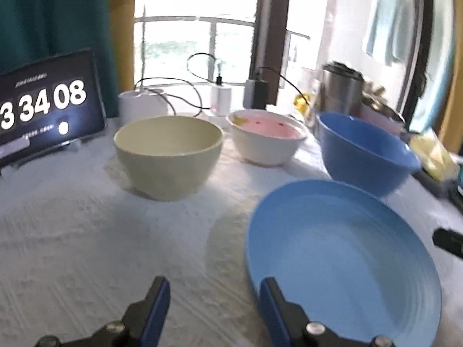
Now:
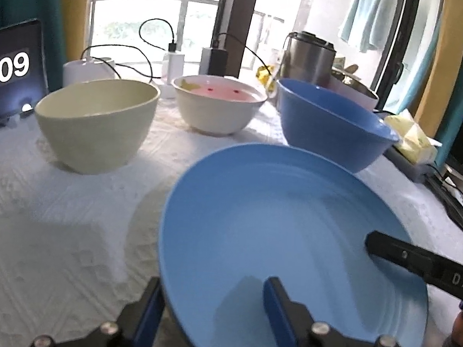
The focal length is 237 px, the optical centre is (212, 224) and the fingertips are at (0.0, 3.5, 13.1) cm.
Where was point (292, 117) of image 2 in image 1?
[332, 152]
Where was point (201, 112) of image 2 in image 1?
[253, 145]
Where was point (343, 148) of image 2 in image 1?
[375, 176]
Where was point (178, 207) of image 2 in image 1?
[256, 236]
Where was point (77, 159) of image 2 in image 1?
[157, 189]
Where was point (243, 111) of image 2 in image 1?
[290, 145]
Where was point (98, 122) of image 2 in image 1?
[181, 160]
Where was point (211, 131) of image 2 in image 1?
[262, 163]
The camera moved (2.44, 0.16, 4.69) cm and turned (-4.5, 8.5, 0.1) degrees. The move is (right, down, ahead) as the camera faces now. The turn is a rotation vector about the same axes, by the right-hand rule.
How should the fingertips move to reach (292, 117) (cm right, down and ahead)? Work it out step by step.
Match in image 1: (332, 152)
Lens distortion: too large to triangulate
Estimated depth ≈ 22.3 cm
Right of the camera ≈ 8.5 cm
Down from the camera ≈ -11.4 cm
From the fingertips = (right, down, depth) - fingertips = (8.5, -11.4, 22.3) - (0.0, 3.5, 13.1) = (8.5, -14.9, 9.2) cm
Would the fingertips close on that exact spot? no
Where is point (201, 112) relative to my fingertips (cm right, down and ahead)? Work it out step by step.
Match in image 1: (253, 145)
Lens distortion: too large to triangulate
Estimated depth ≈ 24.2 cm
Right of the camera ≈ -1.3 cm
Down from the camera ≈ -12.5 cm
From the fingertips = (right, down, depth) - fingertips = (-1.3, -12.5, 24.2) - (0.0, 3.5, 13.1) = (-1.3, -16.0, 11.1) cm
Would the fingertips close on that exact spot? no
